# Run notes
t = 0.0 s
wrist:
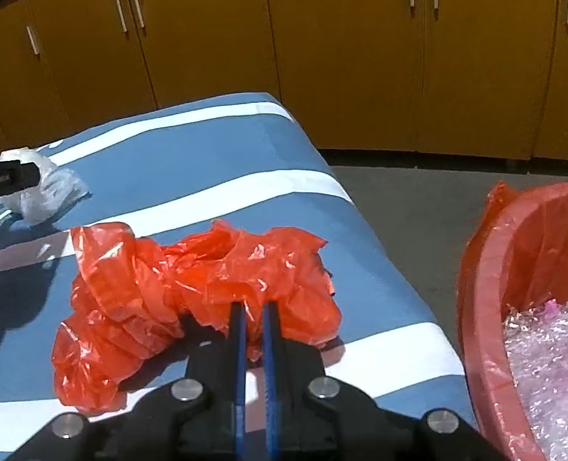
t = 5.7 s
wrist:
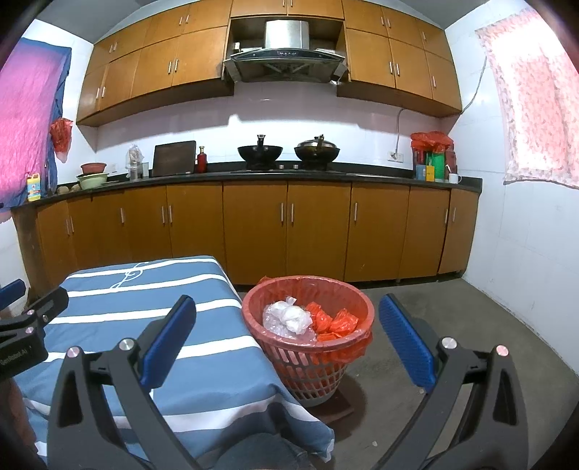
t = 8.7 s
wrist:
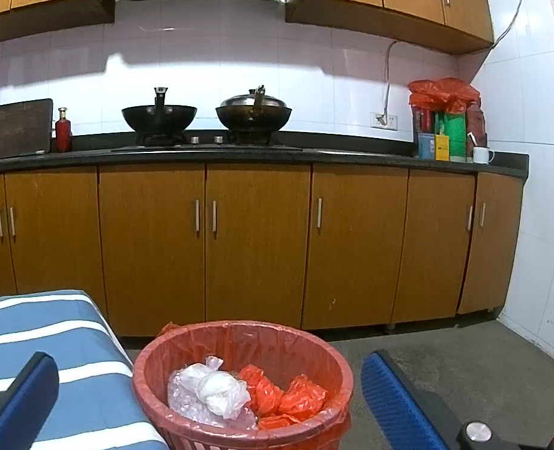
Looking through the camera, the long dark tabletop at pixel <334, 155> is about 133 cm away.
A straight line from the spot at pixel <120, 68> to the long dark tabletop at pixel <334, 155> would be 115 cm long.
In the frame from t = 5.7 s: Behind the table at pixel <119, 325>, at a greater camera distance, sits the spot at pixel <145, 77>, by 84 cm.
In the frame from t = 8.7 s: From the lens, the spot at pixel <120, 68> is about 162 cm away.
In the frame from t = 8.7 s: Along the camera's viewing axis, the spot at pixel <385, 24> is 168 cm out.
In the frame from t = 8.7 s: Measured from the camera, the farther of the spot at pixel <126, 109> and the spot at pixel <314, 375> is the spot at pixel <126, 109>.
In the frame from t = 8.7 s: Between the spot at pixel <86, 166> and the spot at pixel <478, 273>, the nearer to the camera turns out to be the spot at pixel <86, 166>.
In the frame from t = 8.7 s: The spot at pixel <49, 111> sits 154 cm from the camera.
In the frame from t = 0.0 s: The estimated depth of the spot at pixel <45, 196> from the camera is 24 cm.
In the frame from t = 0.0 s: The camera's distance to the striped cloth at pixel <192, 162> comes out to 28 cm.
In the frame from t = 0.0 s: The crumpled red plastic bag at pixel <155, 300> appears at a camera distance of 12 cm.
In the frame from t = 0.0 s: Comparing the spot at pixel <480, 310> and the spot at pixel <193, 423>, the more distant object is the spot at pixel <480, 310>.
